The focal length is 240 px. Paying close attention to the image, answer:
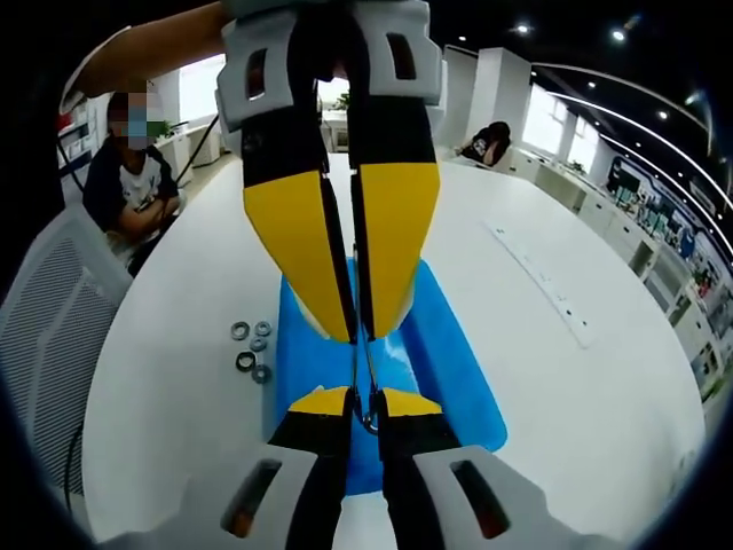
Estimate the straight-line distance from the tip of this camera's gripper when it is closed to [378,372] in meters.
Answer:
0.056

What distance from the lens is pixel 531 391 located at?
0.559ft

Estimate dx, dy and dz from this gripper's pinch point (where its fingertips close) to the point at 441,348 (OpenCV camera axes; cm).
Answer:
(5.0, -1.0, 4.6)

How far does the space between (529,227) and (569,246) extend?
117 mm

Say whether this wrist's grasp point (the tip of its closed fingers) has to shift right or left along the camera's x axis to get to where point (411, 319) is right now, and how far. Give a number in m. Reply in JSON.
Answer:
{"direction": "right", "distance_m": 0.035}

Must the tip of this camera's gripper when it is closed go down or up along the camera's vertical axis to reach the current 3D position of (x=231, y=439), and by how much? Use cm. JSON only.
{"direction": "down", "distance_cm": 5.1}

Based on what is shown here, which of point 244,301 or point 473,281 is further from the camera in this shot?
point 473,281

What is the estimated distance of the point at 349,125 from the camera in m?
0.057

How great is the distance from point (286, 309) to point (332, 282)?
118mm

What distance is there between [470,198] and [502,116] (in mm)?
4151

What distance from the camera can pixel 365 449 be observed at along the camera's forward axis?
5.24 inches

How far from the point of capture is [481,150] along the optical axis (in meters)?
1.873

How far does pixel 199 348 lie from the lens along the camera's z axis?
0.172 m

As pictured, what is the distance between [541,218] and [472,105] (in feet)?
13.878

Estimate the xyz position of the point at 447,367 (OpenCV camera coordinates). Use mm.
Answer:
(57, 63, 161)

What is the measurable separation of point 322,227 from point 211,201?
0.475 m

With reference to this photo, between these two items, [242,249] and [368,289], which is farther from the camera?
[242,249]

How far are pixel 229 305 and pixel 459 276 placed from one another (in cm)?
26.3

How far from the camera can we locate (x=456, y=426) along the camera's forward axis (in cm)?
13.9

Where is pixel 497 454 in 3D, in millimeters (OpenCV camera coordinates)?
(98, 133, 130)

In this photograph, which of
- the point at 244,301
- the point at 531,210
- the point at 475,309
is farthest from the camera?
the point at 531,210

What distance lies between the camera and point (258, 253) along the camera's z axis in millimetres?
279

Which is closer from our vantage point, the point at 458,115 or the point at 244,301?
the point at 244,301

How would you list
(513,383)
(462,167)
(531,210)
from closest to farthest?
(513,383) → (531,210) → (462,167)

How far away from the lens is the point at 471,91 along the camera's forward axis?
3164mm

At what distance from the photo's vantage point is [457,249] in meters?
0.329

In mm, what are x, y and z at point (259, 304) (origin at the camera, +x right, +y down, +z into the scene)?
(-108, 24, 221)
